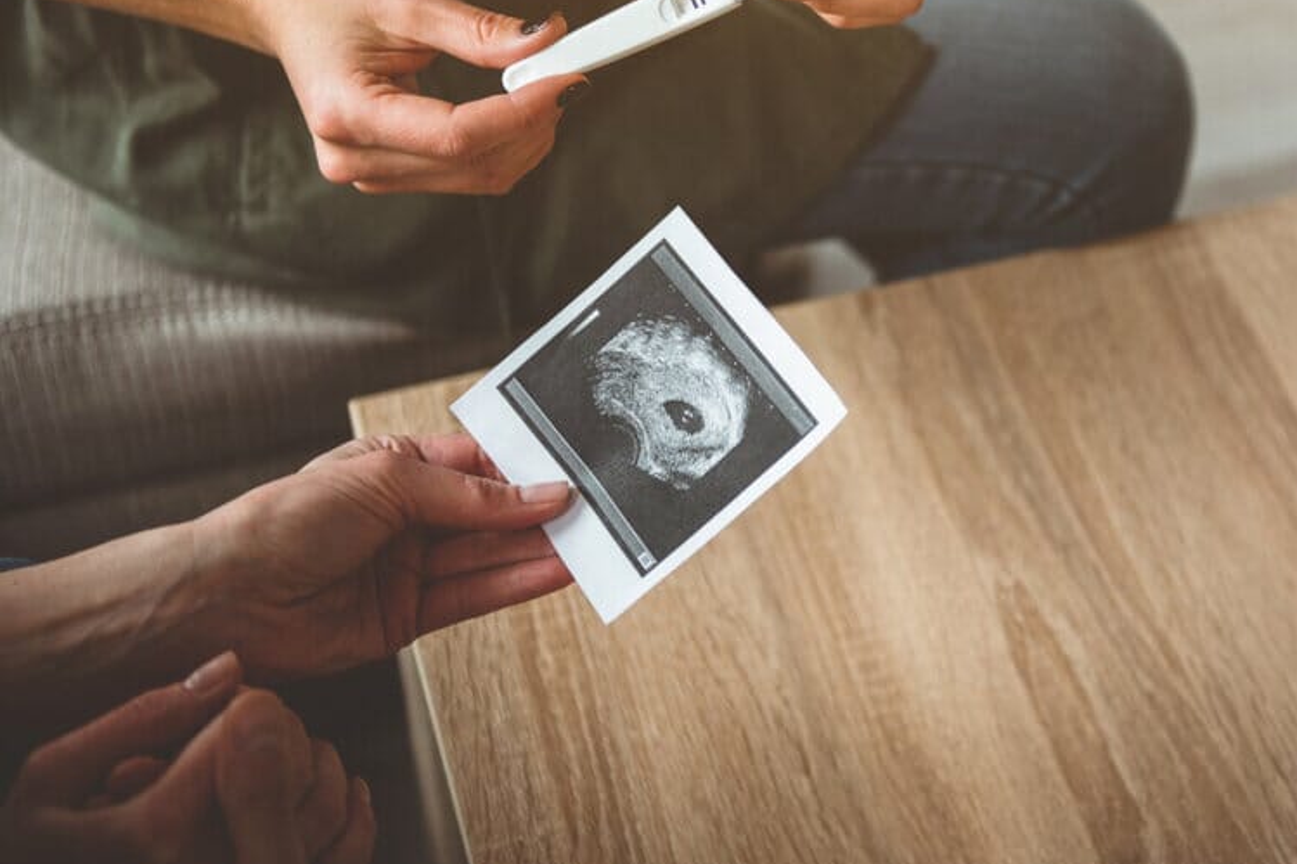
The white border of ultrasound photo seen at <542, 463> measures 9.9 centimeters across.
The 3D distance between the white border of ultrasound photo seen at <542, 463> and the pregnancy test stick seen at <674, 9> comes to 17.3 centimeters.
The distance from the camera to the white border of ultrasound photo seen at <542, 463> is 70.8 centimeters.
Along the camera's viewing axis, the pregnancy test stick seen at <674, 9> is 65.9 centimeters out.
